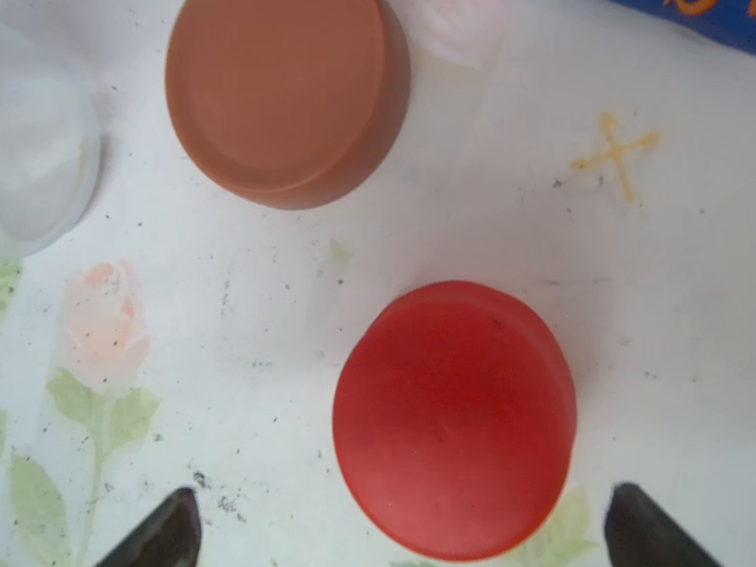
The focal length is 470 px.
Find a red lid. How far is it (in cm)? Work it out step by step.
Position in the image: (454, 407)
Opposite edges: (335, 397), (572, 444)
Span in the image = √((572 − 335)² + (444 − 397)²) = 242 px
Actual span ≈ 6.4 cm
Distance from the camera = focal length × actual span / span in the image = 470 × 6.4 / 242 = 12.4 cm
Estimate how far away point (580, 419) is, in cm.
14.3
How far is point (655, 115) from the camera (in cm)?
14.0
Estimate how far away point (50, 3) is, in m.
0.198
